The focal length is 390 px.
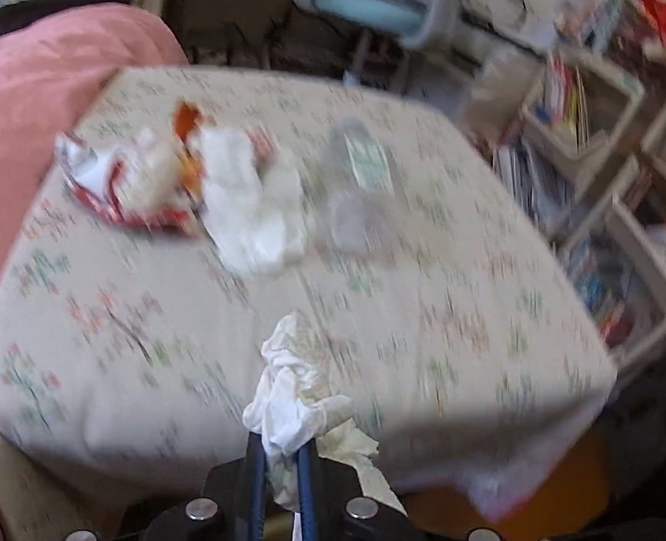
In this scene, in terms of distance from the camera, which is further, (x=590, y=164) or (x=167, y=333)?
(x=590, y=164)

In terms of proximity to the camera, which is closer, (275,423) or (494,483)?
(275,423)

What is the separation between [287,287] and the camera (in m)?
0.240

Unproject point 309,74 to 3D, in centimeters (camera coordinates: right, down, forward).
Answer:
(-6.8, -77.1, 138.2)

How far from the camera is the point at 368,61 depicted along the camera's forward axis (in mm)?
1467

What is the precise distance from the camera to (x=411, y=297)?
0.268 metres

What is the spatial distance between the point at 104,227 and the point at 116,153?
0.052m

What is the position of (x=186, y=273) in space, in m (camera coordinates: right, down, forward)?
(-0.088, 0.000, 0.224)

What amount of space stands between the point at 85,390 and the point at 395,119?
0.488 meters

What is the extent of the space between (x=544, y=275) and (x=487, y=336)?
0.141 metres

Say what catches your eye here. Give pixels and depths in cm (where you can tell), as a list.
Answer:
- red wrapper (130, 199): 22.6 cm
- floral-clothed table (441, 326): 25.7 cm
- crumpled white tissue (295, 395): 9.5 cm
- clear bottle (361, 186)

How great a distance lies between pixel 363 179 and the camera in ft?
0.834

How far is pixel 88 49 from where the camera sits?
41.1 centimetres

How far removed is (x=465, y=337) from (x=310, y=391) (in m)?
0.188

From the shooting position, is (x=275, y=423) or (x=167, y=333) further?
(x=167, y=333)

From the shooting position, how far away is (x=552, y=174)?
3.025 feet

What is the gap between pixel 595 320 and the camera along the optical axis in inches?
30.88

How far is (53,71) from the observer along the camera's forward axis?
32.7cm
